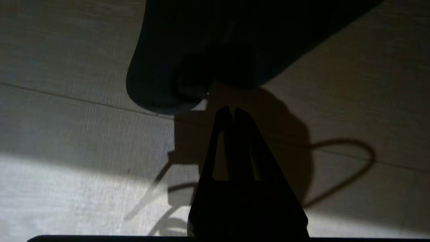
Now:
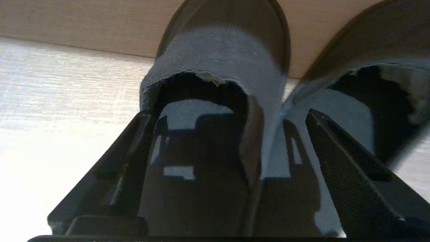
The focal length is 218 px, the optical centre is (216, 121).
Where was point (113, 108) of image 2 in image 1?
out of view
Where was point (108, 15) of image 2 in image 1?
out of view
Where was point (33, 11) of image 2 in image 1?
out of view
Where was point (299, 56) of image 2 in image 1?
out of view
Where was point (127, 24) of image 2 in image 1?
out of view
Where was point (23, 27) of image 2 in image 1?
out of view
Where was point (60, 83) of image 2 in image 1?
out of view
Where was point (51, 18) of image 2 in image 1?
out of view
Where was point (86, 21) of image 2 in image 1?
out of view
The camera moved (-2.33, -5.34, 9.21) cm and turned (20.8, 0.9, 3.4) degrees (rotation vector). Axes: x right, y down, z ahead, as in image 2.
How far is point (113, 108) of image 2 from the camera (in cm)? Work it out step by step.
In image 1: out of view, so can't triangulate
Estimated depth: about 16.2 cm
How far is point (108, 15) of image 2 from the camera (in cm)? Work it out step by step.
In image 1: out of view, so can't triangulate
Estimated depth: about 18.5 cm
